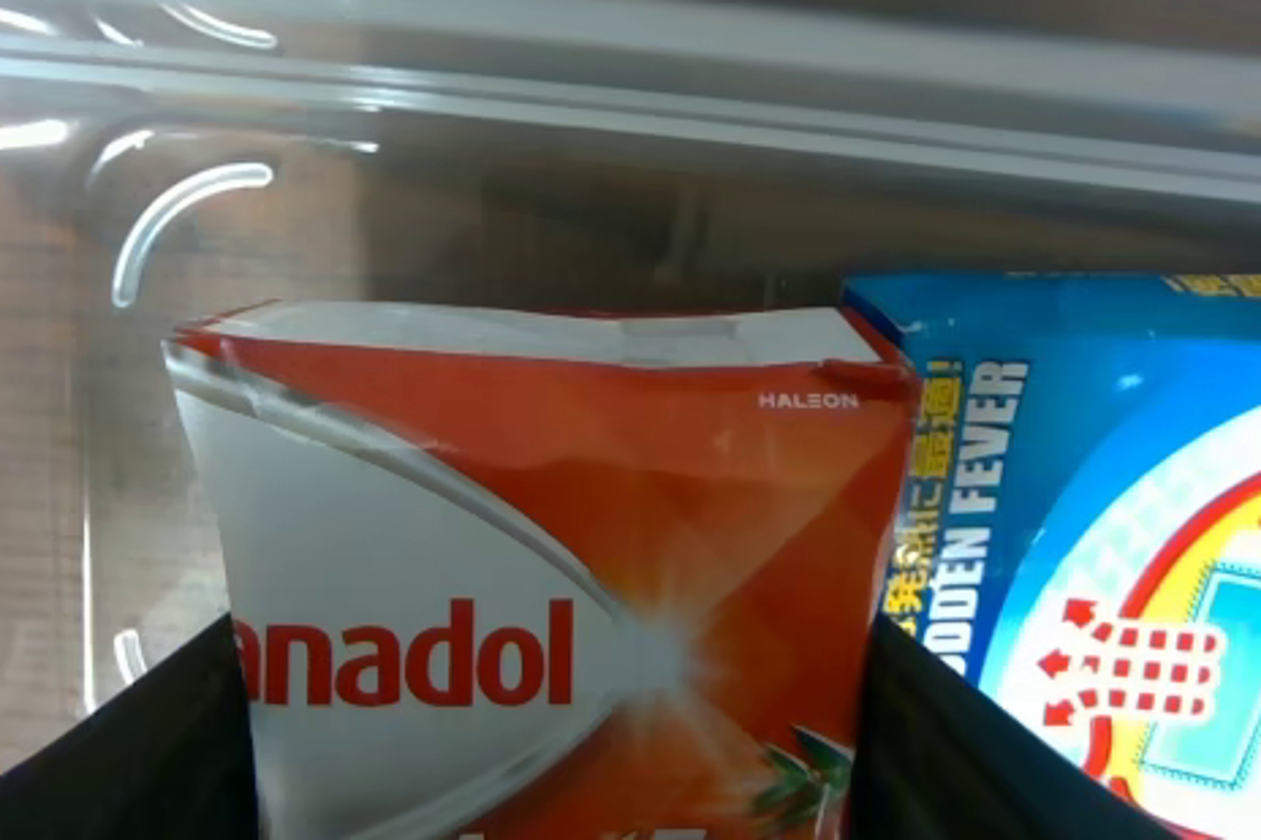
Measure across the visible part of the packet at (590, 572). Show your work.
Real size ≈ 5.6 cm
Edge pixels: (226, 572), (876, 572)
Size in pixels = 876 − 226 = 650 px
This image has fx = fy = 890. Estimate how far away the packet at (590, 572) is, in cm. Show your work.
Distance from the camera = focal length × real size ÷ size in pixels = 890 × 5.6 ÷ 650 = 7.7 cm
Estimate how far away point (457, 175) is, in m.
0.127
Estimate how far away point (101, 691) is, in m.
0.146
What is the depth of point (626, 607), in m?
0.075
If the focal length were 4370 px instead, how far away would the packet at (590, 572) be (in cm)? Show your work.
Distance from the camera = focal length × real size ÷ size in pixels = 4370 × 5.6 ÷ 650 = 37.6 cm
